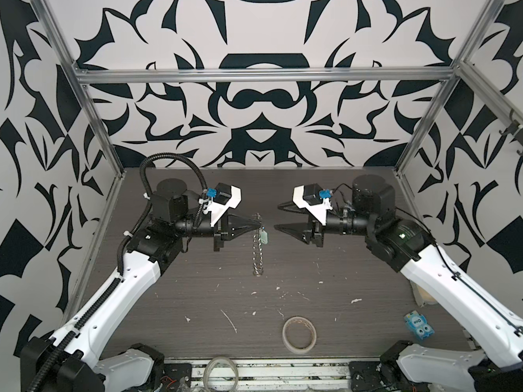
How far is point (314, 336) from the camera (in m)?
0.806
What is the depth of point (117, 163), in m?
1.222
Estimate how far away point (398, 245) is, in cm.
49.3
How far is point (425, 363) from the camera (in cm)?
58.2
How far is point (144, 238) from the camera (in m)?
0.553
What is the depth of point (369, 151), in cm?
121.4
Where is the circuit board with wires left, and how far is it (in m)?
(175, 378), 0.736 m
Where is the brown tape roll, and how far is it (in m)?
(288, 346), 0.792 m
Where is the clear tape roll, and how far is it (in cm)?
(206, 370), 72.7 cm
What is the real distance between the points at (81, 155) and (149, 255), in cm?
68.8
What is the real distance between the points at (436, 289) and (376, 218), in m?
0.139
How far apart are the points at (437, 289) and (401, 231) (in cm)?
10.4
